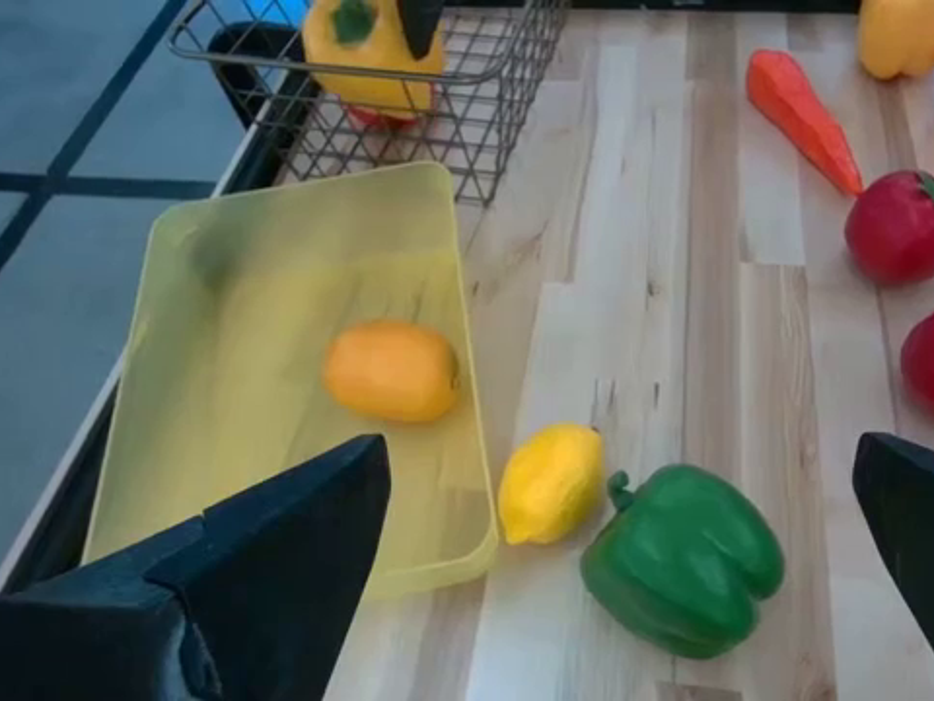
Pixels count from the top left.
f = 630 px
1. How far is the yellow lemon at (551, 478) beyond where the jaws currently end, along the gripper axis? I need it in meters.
0.176m
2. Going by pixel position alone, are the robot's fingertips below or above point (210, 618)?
above
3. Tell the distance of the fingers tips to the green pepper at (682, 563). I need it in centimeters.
17.1cm
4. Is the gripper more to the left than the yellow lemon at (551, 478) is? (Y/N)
N
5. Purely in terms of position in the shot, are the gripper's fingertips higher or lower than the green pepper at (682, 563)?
higher
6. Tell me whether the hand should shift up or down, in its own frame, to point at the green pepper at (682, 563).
down
